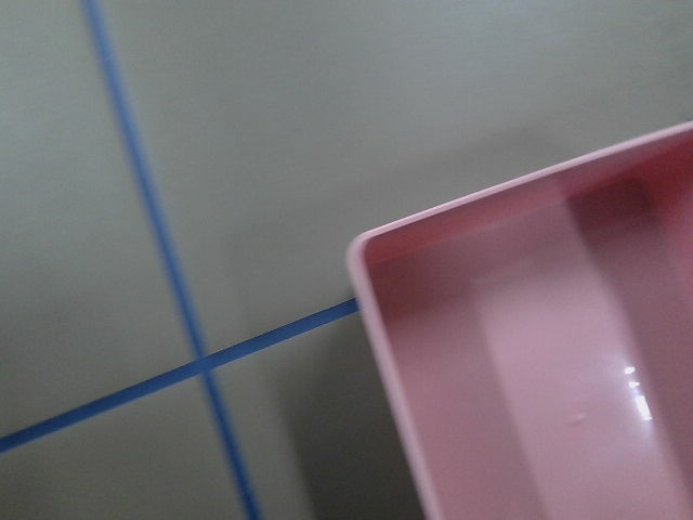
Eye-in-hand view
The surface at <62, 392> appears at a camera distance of 0.360 m.
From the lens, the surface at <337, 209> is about 0.374 m away.
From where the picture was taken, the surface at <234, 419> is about 0.360 m away.
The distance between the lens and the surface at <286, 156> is 0.378 m.
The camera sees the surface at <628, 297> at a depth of 0.364 m.
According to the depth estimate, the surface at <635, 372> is 0.359 m from the camera.
